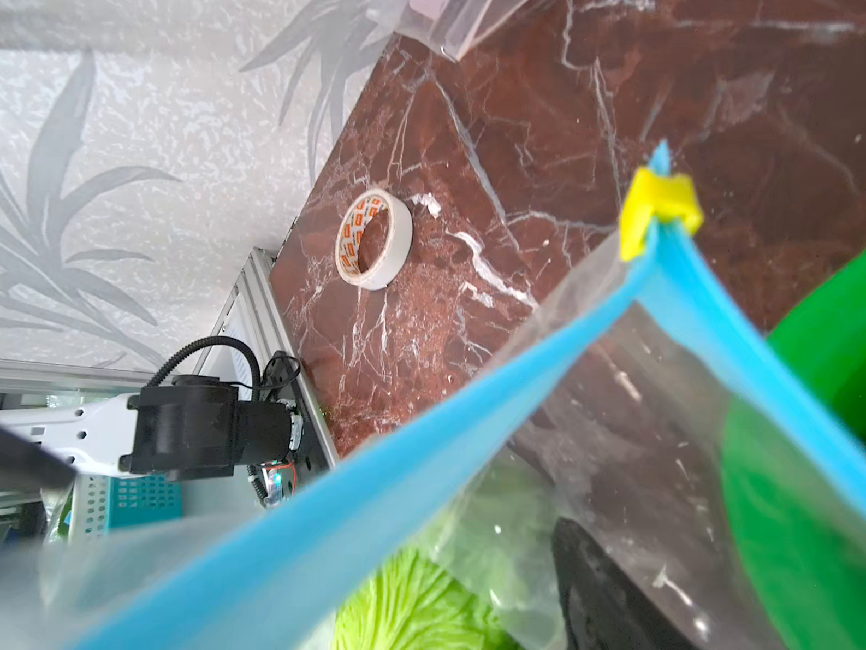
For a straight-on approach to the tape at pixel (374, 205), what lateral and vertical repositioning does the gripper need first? Left 50mm and up 20mm
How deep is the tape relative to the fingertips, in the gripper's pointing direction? 339mm
